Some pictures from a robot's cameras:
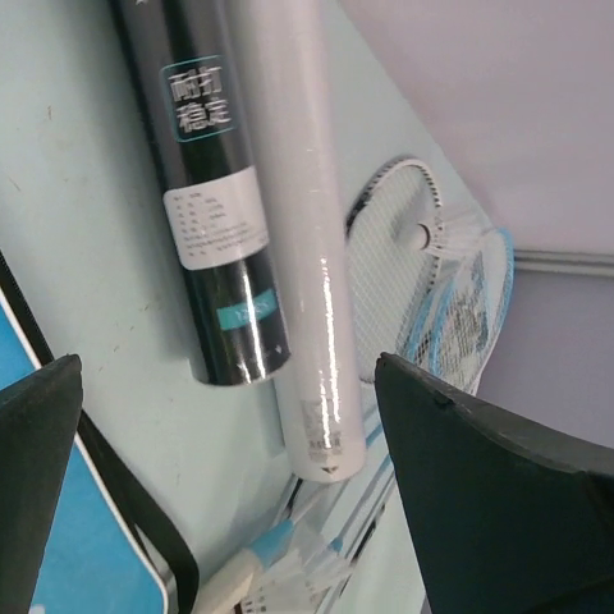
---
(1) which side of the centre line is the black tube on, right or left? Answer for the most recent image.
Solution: left
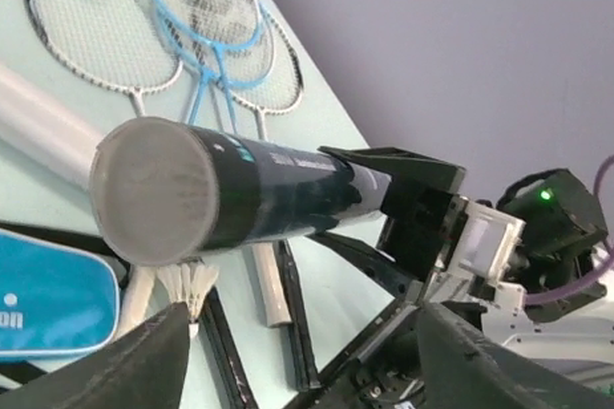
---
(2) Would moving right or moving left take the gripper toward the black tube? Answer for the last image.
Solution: left
